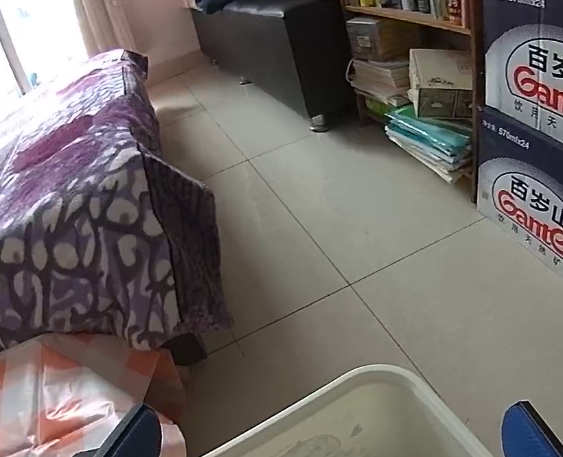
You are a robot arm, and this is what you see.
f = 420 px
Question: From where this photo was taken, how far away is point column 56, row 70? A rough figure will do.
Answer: Around 216 centimetres

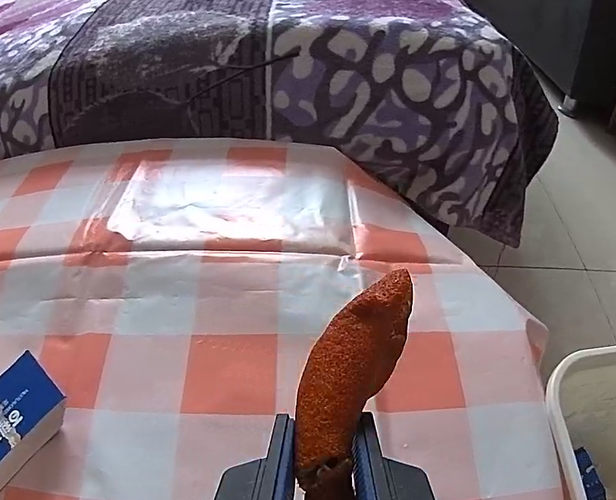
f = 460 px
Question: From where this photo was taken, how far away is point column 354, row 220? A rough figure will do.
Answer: Around 37 centimetres

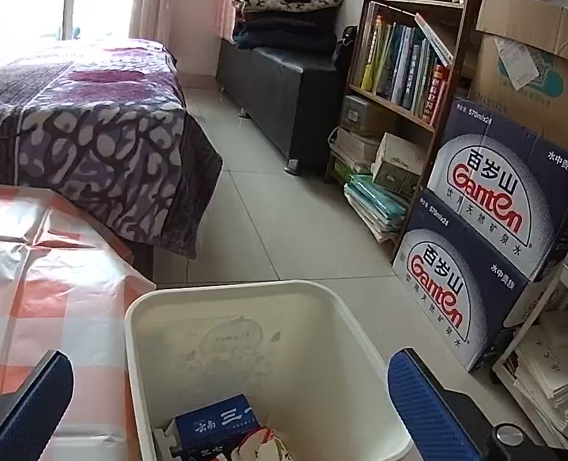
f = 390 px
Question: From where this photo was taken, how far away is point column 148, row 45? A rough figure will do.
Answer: Around 148 centimetres

